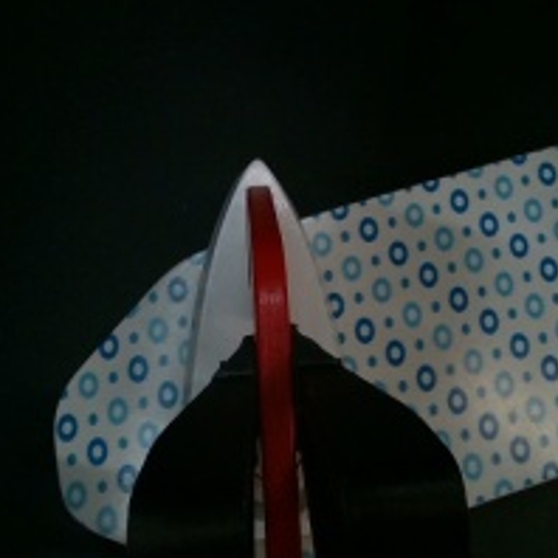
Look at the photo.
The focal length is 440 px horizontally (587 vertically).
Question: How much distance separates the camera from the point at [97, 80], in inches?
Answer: Roughly 7.2 inches from the viewpoint.

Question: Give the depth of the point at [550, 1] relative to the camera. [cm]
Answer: 20.2 centimetres.

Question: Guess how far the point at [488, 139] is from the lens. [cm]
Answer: Depth: 19.1 centimetres.

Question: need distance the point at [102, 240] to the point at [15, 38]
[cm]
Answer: Best guess: 7.8 centimetres.

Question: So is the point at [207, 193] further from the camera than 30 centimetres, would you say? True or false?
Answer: false

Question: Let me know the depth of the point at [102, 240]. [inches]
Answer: Approximately 6.8 inches.

